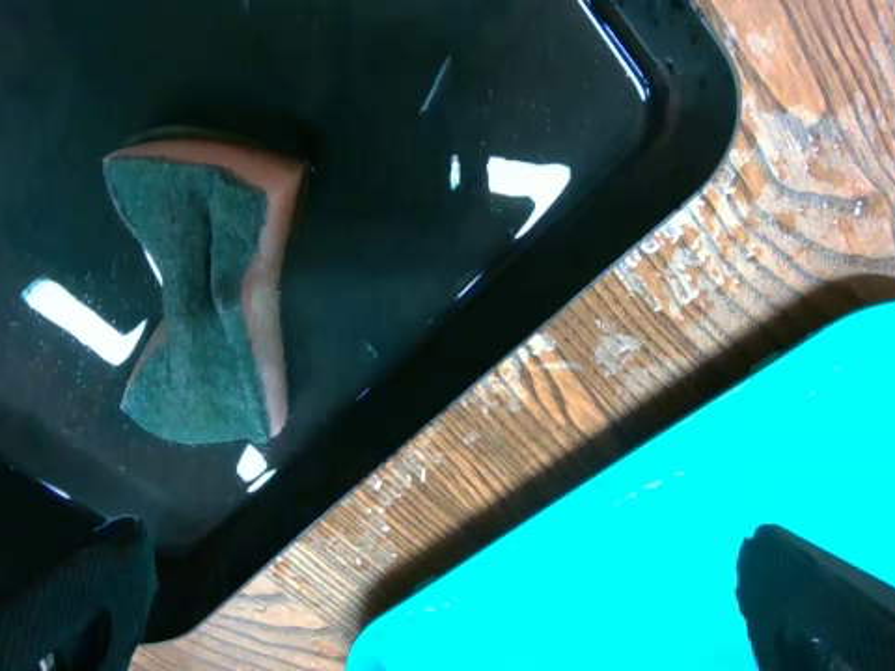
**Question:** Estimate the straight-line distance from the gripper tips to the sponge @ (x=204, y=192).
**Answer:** approximately 11.7cm

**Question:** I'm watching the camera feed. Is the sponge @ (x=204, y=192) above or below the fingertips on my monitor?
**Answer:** above

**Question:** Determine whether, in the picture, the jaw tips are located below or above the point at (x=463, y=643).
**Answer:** above

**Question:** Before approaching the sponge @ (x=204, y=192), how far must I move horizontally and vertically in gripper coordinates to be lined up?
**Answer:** left 6.4cm, up 3.6cm

